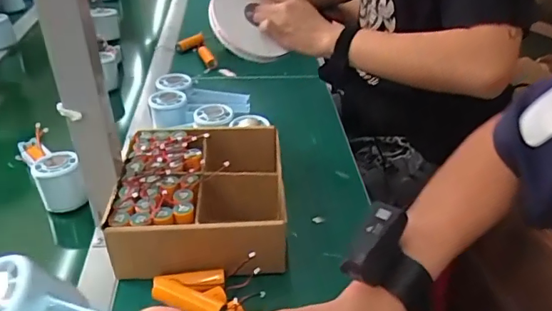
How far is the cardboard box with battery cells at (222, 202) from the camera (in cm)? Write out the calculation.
Opposite edges: (103, 217), (287, 217)
Actual size: about 21.7 cm
Size in the image = 287 - 103 = 184 px
Focal length: about 500 px
Depth = focal length * actual size / size in the image = 500 * 21.7 / 184 = 59.0 cm
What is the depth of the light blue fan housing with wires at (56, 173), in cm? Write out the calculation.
Opposite edges: (35, 123), (83, 205)
Actual size: about 12.3 cm
Size in the image = sqrt((83 - 35)^2 + (205 - 123)^2) = 95 px
Depth = focal length * actual size / size in the image = 500 * 12.3 / 95 = 64.7 cm
